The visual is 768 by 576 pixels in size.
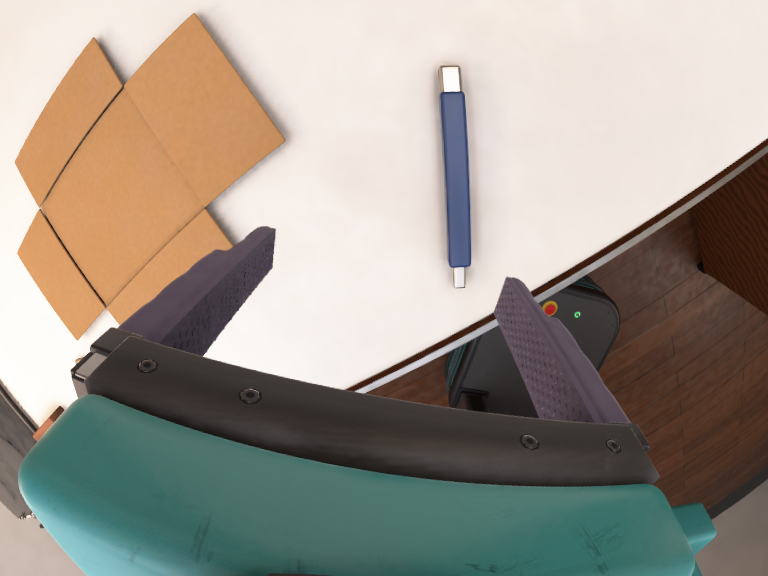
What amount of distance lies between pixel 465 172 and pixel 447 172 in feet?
0.043

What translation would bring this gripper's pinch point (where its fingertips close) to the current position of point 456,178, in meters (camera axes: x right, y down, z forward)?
(0.050, -0.070, 0.058)

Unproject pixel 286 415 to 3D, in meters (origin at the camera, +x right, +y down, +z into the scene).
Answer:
(-0.018, 0.024, 0.068)

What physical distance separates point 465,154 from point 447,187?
2.8 centimetres

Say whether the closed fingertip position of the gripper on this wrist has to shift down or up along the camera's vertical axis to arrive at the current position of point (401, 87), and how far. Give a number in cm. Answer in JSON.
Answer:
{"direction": "up", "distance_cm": 13.9}

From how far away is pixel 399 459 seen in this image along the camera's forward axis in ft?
0.209

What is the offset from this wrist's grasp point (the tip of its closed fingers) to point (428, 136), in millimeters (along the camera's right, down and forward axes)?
(31, -104, 61)

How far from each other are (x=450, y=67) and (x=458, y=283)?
0.167 metres

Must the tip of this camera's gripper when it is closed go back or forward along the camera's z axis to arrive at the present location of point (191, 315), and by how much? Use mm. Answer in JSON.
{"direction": "back", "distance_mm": 96}

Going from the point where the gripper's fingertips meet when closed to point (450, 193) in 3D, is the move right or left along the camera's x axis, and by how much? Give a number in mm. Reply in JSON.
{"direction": "right", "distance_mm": 46}

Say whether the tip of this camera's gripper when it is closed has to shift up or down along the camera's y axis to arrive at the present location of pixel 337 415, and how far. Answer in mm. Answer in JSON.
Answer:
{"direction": "down", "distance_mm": 34}

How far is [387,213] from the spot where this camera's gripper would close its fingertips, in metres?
0.100

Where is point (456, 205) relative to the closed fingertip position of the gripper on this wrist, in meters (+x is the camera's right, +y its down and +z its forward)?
(0.051, -0.052, 0.066)

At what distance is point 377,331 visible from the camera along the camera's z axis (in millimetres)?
339

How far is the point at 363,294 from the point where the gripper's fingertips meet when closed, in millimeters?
119

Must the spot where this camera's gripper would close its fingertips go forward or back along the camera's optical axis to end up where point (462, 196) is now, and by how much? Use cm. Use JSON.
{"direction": "forward", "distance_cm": 6.3}

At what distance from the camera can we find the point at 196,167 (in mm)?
273

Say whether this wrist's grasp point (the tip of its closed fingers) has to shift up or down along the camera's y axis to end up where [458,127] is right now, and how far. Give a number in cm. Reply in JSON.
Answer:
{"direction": "up", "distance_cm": 10.5}

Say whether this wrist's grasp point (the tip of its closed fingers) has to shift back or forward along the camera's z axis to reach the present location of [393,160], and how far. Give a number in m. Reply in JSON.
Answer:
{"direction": "forward", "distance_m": 0.070}

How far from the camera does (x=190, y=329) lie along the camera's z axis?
0.113 meters
